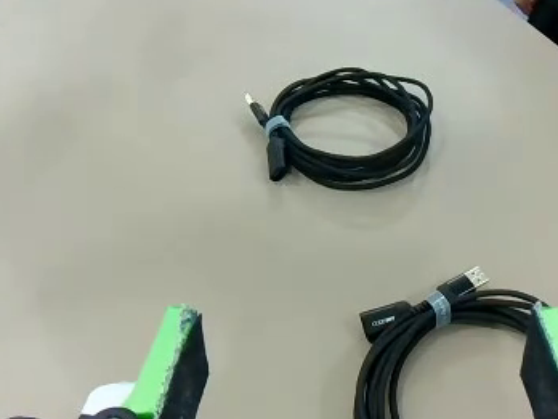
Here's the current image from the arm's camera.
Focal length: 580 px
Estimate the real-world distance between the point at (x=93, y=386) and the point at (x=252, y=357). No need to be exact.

approximately 10 cm

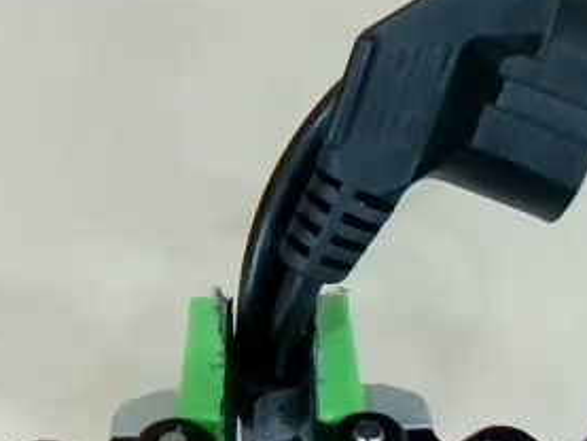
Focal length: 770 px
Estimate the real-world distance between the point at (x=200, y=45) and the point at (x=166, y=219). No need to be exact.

approximately 8 cm

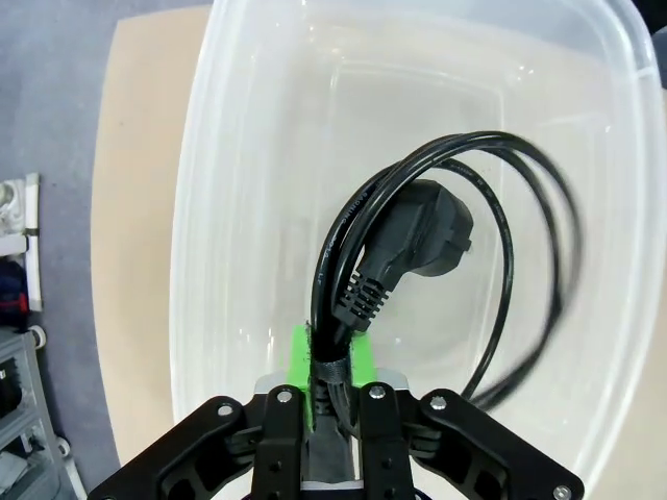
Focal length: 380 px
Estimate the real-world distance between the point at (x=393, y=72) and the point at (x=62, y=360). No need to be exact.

approximately 150 cm

